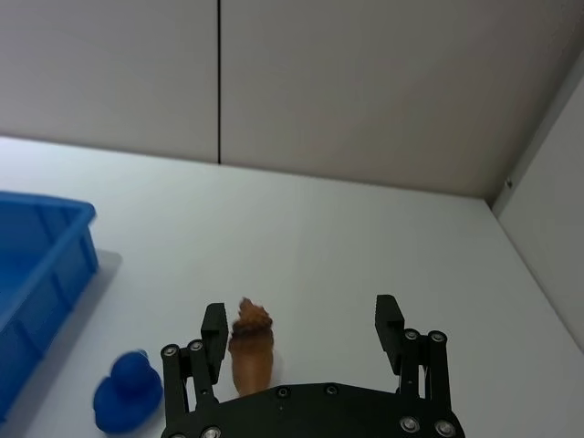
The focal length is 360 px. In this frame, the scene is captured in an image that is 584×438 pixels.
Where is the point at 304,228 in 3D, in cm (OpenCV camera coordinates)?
(1.7, 1.1, 45.8)

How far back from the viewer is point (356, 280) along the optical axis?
39.7 centimetres

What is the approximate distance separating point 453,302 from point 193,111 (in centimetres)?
41.9

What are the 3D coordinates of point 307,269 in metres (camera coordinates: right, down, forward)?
(0.019, 0.056, 0.401)

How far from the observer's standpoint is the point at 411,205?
0.530 m

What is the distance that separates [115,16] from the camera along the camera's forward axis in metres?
0.443

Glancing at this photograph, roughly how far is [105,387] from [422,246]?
37.3cm

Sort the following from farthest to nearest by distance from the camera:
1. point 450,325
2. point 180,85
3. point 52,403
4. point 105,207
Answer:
point 180,85, point 105,207, point 450,325, point 52,403

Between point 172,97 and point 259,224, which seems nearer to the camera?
point 259,224

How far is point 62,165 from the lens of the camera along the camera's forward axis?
499 millimetres

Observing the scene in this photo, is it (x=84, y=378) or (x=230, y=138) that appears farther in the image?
(x=230, y=138)

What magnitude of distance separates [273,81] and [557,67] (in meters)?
0.358

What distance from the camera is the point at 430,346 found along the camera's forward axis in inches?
5.71

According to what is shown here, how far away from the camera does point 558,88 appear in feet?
1.505

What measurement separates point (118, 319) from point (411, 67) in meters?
0.443

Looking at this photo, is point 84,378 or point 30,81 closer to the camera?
point 84,378

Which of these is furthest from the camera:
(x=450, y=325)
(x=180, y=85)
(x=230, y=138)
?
(x=230, y=138)

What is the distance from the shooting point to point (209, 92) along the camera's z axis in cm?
49.6

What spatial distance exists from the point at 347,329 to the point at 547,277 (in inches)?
10.20

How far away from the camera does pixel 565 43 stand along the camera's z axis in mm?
429

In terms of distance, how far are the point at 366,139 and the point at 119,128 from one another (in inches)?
14.45

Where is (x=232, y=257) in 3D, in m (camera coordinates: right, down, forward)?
(-0.065, 0.043, 0.402)

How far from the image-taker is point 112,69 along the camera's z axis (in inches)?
19.04
